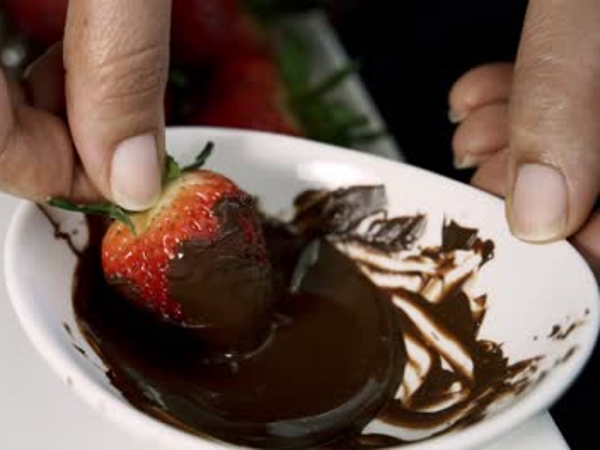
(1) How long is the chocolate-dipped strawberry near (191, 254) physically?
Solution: 53 mm
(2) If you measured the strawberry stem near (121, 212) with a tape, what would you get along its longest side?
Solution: 35 mm
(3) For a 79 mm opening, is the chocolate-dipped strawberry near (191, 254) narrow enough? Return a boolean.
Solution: True
